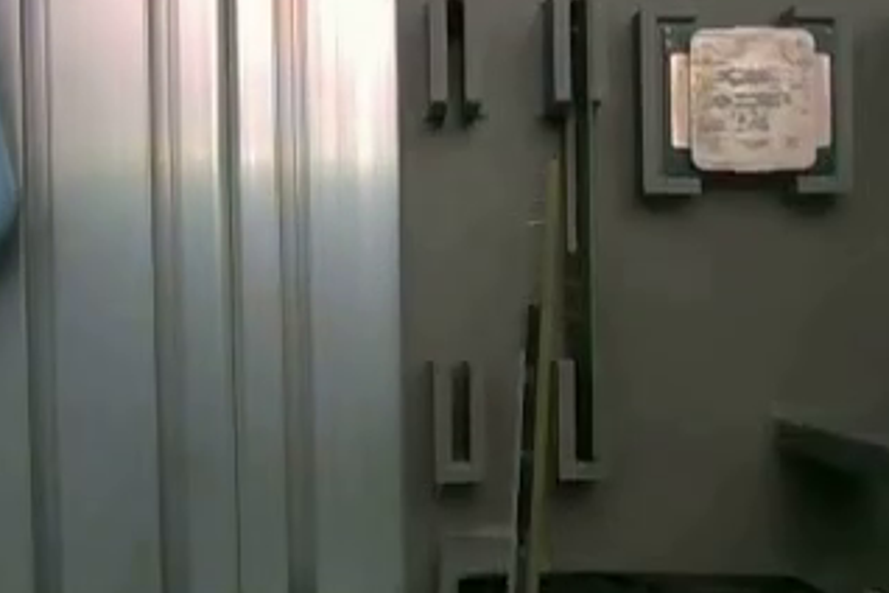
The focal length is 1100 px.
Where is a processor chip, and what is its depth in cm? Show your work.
Location: (759, 79)
Edge pixels: (757, 29), (757, 172)
Size in the image = 172 − 29 = 143 px
Real size ≈ 4.3 cm
Depth = focal length × real size / size in the image = 1100 × 4.3 / 143 = 33.1 cm
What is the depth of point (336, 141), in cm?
34.6
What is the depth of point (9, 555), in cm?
34.3
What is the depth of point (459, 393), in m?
0.334
